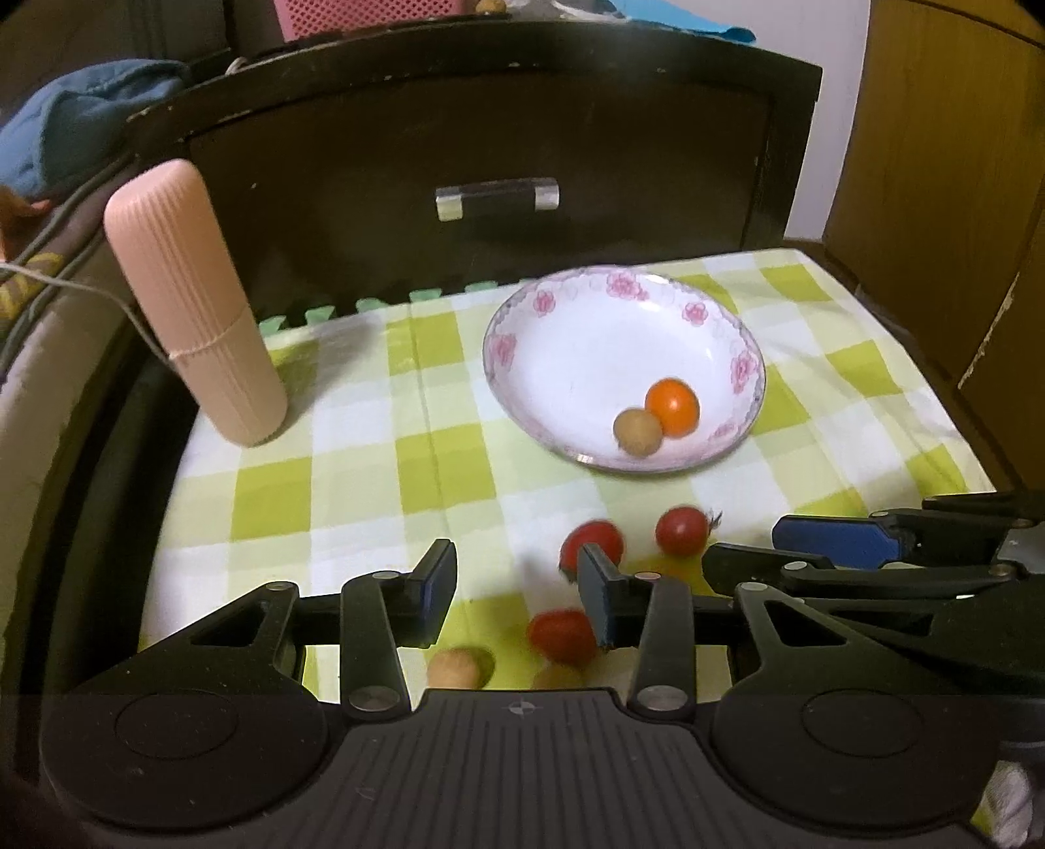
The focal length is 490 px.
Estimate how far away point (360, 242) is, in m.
0.347
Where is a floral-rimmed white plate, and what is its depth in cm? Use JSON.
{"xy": [575, 349], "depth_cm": 33.9}
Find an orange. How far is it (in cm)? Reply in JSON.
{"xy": [673, 402], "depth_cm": 27.2}
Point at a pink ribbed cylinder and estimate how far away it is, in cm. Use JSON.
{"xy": [161, 225], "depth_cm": 16.7}
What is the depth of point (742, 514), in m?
0.264
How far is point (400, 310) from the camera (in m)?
0.375
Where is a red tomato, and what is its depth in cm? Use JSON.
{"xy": [563, 638], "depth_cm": 20.7}
